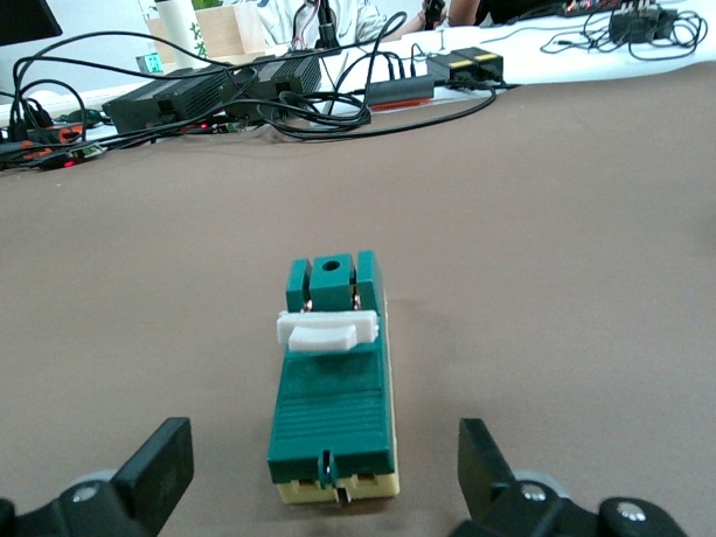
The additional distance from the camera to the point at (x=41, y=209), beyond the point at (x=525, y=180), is 123 mm.
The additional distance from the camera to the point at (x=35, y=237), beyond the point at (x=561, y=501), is 324 mm.
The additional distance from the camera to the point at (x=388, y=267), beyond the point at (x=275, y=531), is 131 mm.
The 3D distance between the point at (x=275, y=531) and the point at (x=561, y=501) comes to 105 mm.
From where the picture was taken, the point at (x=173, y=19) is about 894 mm away.
